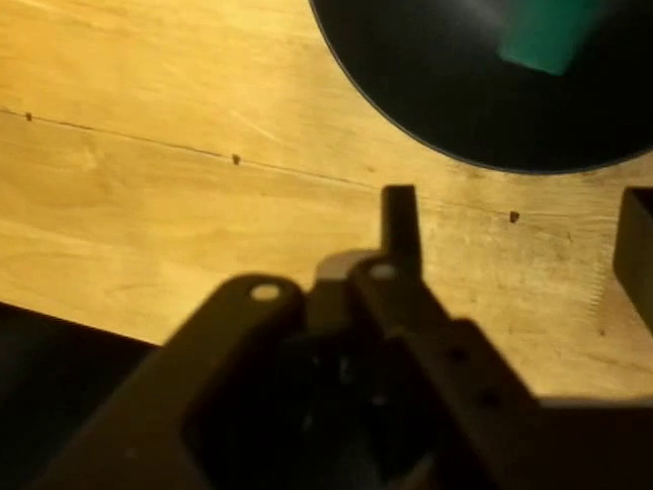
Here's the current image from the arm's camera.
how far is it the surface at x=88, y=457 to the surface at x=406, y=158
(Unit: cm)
31
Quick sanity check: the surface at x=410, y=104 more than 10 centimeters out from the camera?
yes
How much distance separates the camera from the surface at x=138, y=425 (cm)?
9
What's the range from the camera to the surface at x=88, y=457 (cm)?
9
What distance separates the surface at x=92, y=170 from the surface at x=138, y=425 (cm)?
40
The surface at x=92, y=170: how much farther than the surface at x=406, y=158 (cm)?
9
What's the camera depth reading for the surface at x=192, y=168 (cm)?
44
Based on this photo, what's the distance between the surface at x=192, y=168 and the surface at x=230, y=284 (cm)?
33
